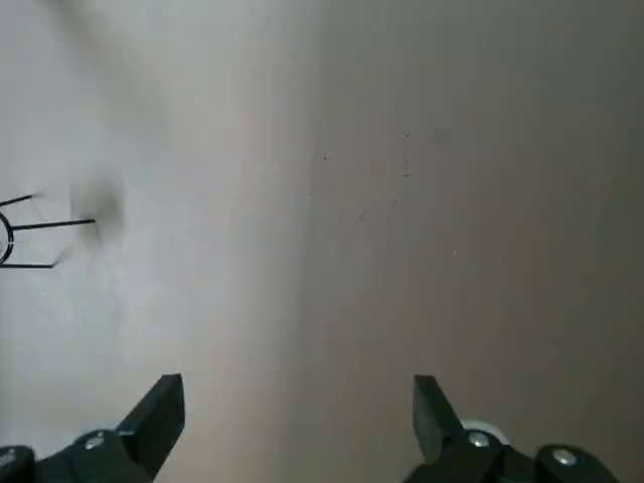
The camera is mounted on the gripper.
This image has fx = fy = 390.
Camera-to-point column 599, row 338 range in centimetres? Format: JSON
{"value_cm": 56.4}
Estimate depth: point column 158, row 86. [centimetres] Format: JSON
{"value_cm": 57.3}
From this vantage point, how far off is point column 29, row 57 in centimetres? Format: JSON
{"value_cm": 58.5}
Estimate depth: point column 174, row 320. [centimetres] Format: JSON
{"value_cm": 61.8}
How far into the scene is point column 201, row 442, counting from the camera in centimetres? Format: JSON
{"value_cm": 64.2}
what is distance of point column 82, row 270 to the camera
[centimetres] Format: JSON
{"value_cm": 62.2}
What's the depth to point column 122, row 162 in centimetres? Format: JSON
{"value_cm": 59.3}
